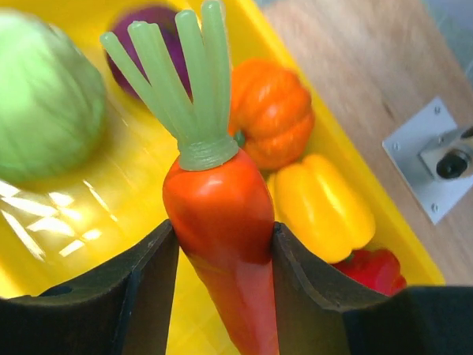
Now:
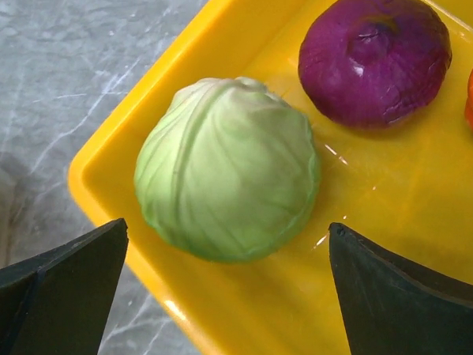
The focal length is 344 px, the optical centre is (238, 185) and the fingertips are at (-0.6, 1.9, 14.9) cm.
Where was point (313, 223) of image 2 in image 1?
[92, 159]
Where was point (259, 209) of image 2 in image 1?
[45, 125]
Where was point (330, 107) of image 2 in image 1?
[123, 78]
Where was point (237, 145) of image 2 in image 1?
[37, 68]
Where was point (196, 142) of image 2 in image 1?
out of view
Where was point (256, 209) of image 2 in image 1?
[42, 124]
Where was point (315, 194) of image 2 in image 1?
[96, 133]
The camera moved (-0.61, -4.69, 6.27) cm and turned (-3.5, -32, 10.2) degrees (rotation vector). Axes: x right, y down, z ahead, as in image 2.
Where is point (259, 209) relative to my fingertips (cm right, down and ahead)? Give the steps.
In image 1: (45, 125)
Lens distortion: small
Without the rotation = (45, 125) rotated by (3.5, 32, -10.2) degrees = (245, 127)
Disparity in y = 127 - 209 = -82 px
Pixels from centre = 127 - 185 = -58 px
Depth = (focal length * move down - pixels from centre * move ahead) / disparity = (344 * (-4.69) - (-58) * 6.27) / (-82) = (-1613.36 - (-363.66)) / (-82) = -1249.7 / (-82) = 15.2 cm
Right of the camera = (x - centre x) * depth / focal length = (259 - 238) * 15.2 / 344 = 0.9 cm
Down from the camera = (y - centre y) * depth / focal length = (209 - 185) * 15.2 / 344 = 1.1 cm
Offset = (right, down, depth) - fingertips = (0.9, 1.1, 15.2) - (-0.6, 1.9, 14.9) = (1.5, -0.8, 0.3) cm
Would closing now pinch that exact spot? maybe
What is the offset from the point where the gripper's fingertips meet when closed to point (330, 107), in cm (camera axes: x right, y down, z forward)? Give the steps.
In image 1: (123, 78)
Lens distortion: small
Without the rotation = (123, 78) rotated by (3.5, 32, -10.2) degrees = (300, 63)
Disparity in y = 63 - 107 = -44 px
Pixels from centre = 63 - 185 = -122 px
Depth = (focal length * move down - pixels from centre * move ahead) / disparity = (344 * (-4.69) - (-122) * 6.27) / (-44) = (-1613.36 - (-764.94)) / (-44) = -848.42 / (-44) = 19.3 cm
Right of the camera = (x - centre x) * depth / focal length = (330 - 238) * 19.3 / 344 = 5.2 cm
Down from the camera = (y - centre y) * depth / focal length = (107 - 185) * 19.3 / 344 = -4.4 cm
Offset = (right, down, depth) - fingertips = (5.2, -4.4, 19.3) - (-0.6, 1.9, 14.9) = (5.8, -6.3, 4.4) cm
Would closing now pinch that exact spot? no
